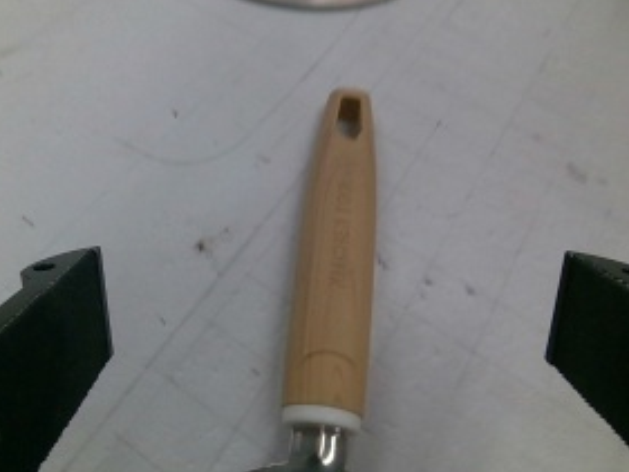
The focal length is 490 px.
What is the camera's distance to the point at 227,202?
0.540 ft

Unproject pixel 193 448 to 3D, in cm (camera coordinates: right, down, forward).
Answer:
(-3.2, 5.6, 12.5)

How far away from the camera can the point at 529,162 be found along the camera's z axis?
0.196m

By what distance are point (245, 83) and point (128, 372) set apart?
0.119 metres

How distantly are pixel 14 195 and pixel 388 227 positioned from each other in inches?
4.94

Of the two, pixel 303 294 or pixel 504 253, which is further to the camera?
pixel 504 253

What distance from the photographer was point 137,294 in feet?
0.470

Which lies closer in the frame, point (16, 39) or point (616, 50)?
point (16, 39)

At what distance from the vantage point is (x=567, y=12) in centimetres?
25.1

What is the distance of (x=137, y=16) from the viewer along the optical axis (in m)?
0.204

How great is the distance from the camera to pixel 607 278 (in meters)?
0.084

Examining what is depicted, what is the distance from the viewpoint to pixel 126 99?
0.181m

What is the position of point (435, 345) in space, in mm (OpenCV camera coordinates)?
(37, 34, 151)

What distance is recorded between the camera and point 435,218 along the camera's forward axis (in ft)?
0.575

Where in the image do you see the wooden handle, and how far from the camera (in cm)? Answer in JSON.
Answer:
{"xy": [339, 269], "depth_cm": 13.7}

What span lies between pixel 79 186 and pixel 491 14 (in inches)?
8.04

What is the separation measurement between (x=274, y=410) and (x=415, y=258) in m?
0.068

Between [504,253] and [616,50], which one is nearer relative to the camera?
[504,253]
